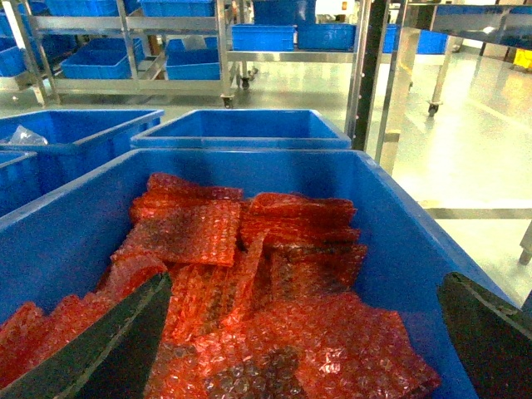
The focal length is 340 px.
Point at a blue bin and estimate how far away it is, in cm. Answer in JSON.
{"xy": [209, 128], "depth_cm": 95.6}
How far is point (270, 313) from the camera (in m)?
0.266
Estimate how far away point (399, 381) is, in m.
0.205
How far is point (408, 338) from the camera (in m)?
0.268
